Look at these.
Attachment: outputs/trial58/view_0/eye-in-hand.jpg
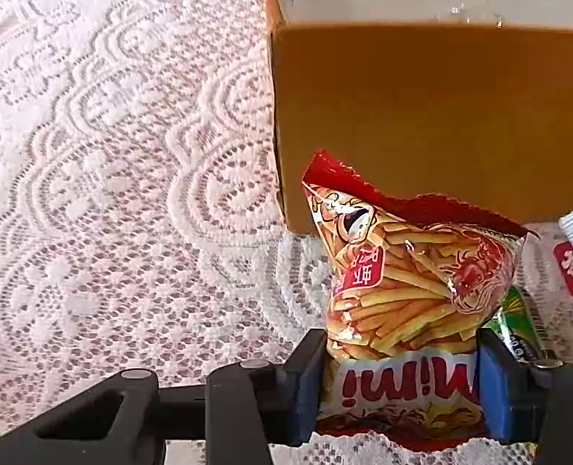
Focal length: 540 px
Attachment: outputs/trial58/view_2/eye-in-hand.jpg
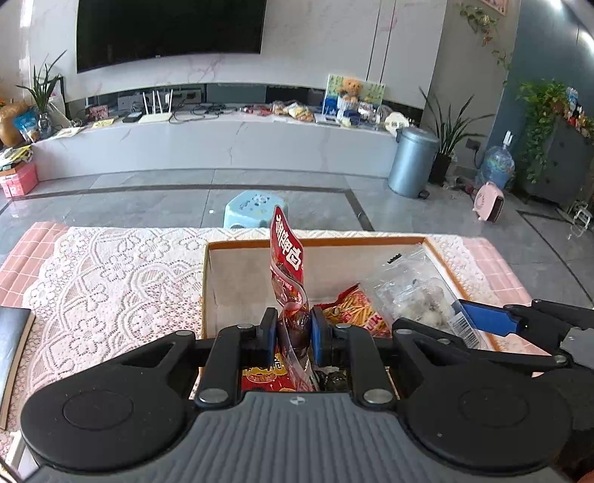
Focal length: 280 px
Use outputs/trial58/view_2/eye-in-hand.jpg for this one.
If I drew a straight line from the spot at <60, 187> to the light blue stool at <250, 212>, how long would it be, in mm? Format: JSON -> {"value_mm": 1429}
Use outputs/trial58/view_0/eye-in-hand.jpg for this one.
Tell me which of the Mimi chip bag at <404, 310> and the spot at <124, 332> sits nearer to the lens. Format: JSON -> {"value": "Mimi chip bag at <404, 310>"}
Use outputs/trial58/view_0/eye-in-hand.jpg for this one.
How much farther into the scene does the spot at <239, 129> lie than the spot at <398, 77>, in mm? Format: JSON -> {"value_mm": 130}
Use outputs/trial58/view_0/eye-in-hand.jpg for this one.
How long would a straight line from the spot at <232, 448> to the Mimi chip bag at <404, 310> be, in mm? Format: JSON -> {"value_mm": 72}
